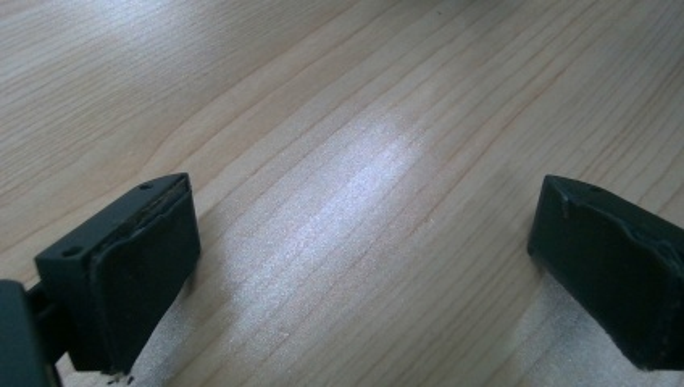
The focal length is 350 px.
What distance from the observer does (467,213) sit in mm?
103

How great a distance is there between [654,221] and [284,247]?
0.081 meters

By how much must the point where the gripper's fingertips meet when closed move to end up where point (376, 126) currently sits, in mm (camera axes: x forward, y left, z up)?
(2, -1, 24)

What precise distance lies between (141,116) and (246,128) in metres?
0.035

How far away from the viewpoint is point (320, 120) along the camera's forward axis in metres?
0.114

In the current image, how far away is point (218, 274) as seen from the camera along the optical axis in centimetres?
9.5

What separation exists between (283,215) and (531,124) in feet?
0.282

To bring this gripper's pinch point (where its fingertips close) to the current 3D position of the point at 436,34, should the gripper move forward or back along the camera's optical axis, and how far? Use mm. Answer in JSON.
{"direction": "forward", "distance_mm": 18}

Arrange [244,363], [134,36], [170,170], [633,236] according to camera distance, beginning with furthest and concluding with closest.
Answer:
[134,36]
[170,170]
[244,363]
[633,236]

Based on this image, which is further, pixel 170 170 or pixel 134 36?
pixel 134 36

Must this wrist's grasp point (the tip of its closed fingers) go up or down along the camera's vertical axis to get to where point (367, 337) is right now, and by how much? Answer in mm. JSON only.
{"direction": "down", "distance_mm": 35}

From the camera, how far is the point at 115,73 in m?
0.120

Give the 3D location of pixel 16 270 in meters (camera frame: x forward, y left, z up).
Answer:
(0.094, 0.088, -0.021)

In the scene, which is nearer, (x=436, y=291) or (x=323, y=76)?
(x=436, y=291)

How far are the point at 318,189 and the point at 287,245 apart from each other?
0.019 metres

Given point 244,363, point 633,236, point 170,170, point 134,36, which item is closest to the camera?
point 633,236

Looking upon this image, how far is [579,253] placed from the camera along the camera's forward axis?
0.236 ft

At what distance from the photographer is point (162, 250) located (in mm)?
71

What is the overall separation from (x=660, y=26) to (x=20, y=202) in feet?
0.748

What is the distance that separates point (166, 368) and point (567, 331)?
4.03 inches

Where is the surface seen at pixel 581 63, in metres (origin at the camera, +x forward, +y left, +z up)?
(0.126, -0.087, 0.047)

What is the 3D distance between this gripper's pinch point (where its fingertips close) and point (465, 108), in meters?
0.044

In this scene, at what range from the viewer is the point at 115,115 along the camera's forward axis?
114mm

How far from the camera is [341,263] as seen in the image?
0.096 metres

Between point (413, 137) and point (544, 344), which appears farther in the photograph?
point (413, 137)

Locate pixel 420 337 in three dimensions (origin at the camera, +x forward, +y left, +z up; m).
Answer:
(0.090, -0.020, -0.037)

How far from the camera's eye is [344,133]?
4.43 inches
